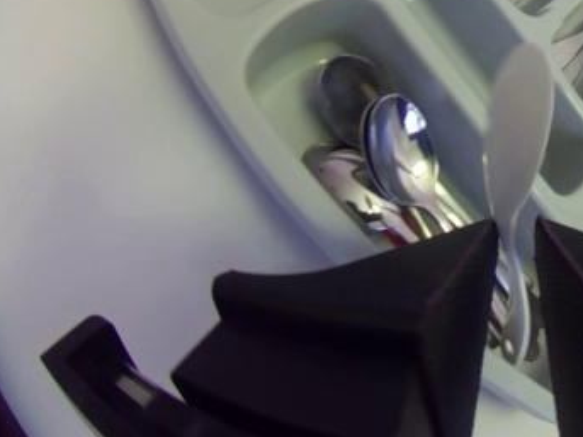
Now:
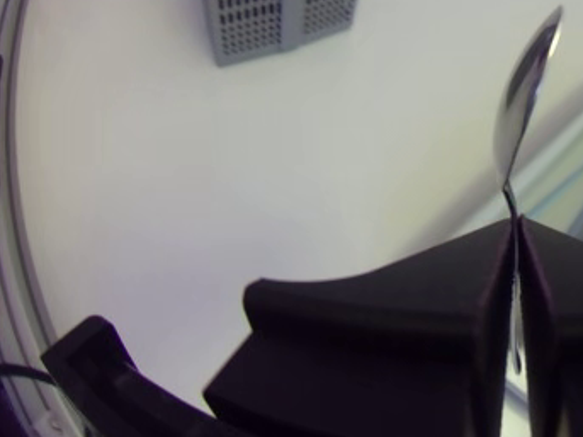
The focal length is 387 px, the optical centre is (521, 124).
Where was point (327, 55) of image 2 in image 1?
out of view
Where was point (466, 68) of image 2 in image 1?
out of view
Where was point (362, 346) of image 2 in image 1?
on the gripper
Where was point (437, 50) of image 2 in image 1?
out of view
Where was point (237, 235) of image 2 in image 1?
out of view
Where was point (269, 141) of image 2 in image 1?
out of view
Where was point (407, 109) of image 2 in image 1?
out of view
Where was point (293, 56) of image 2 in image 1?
out of view
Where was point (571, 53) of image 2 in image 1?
out of view
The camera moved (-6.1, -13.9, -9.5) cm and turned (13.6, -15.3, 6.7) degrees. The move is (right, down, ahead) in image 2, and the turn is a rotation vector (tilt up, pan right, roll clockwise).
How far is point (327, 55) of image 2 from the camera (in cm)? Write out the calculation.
Match in image 1: out of view, so can't triangulate
Depth by eye ≈ 31.7 cm
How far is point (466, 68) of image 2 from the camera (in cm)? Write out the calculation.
Match in image 1: out of view, so can't triangulate
Depth by eye ≈ 38.8 cm
